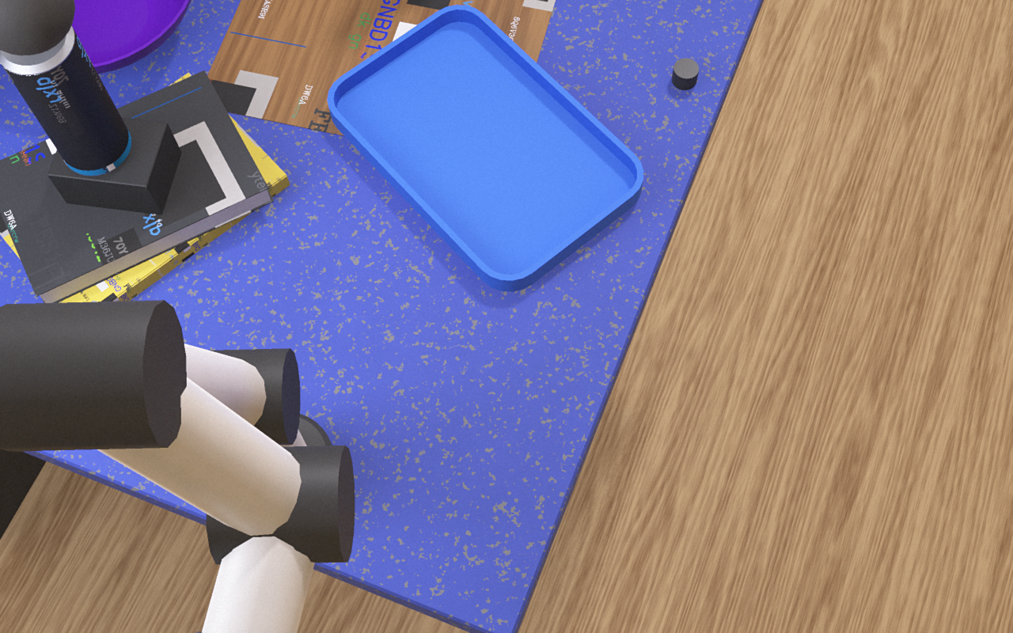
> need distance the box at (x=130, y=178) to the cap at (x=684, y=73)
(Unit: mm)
Estimated: 463 millimetres.
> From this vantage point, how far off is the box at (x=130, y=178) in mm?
About 911 millimetres.
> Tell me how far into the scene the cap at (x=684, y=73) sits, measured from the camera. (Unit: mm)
1019 millimetres from the camera.
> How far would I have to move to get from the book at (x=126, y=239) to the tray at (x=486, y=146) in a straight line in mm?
My estimate is 302 millimetres.
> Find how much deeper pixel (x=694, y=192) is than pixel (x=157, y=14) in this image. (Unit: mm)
About 842 millimetres further away.
